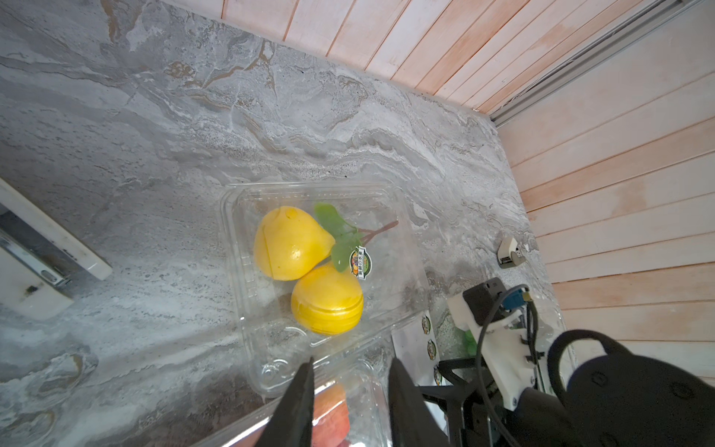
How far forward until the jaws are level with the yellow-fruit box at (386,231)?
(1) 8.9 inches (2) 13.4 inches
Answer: 1
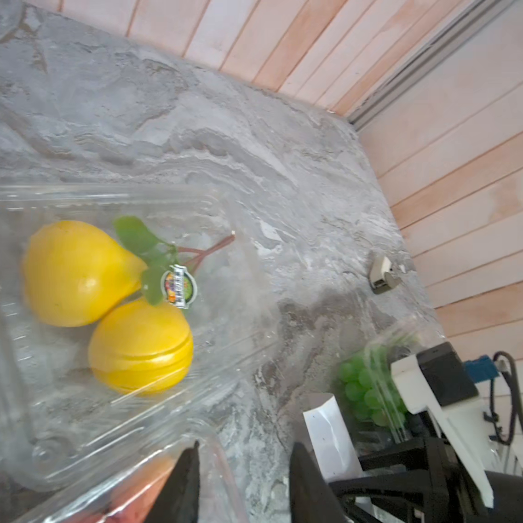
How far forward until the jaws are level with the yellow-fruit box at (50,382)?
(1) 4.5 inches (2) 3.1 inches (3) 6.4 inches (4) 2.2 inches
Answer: 2
